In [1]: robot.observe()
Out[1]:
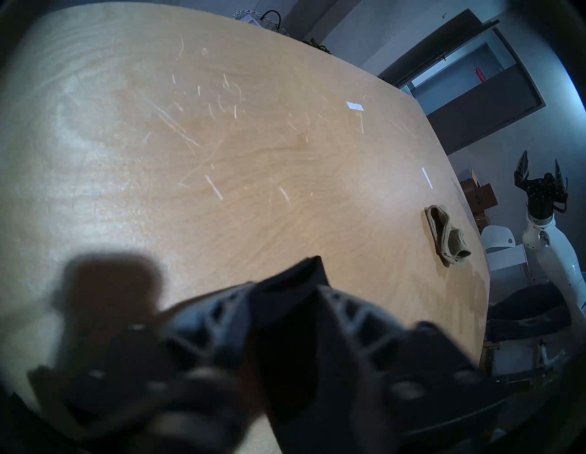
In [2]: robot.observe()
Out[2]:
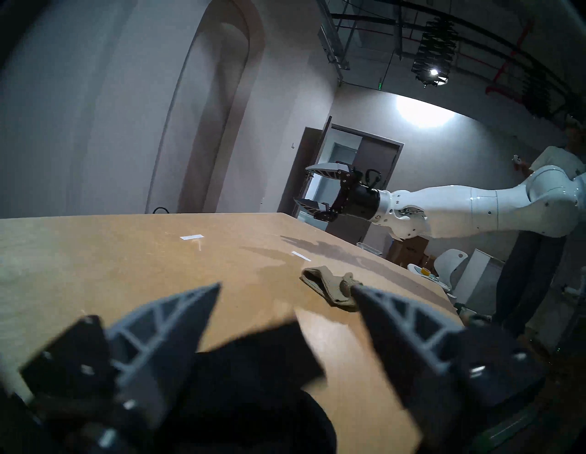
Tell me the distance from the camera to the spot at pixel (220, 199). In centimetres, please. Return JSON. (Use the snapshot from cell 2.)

{"result_cm": 230.4}

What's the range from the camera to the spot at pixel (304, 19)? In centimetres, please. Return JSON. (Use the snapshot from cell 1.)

{"result_cm": 161.0}

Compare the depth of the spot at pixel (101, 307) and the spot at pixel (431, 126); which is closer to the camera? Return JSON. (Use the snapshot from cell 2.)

{"result": "spot at pixel (101, 307)"}

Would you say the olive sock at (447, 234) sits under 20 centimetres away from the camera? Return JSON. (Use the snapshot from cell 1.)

{"result": false}

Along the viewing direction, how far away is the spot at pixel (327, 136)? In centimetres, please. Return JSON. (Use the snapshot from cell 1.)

{"result_cm": 22.2}

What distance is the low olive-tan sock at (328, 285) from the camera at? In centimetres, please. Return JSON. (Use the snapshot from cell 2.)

{"result_cm": 32.9}

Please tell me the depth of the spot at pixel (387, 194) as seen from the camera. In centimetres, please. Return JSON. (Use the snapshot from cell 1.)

{"result_cm": 26.5}

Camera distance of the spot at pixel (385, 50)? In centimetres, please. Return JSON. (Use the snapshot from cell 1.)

{"result_cm": 227.2}

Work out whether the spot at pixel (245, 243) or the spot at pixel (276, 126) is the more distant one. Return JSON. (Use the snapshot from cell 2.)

{"result": "spot at pixel (276, 126)"}

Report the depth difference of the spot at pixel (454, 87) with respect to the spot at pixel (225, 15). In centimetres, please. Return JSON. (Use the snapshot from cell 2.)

{"result_cm": 200.1}

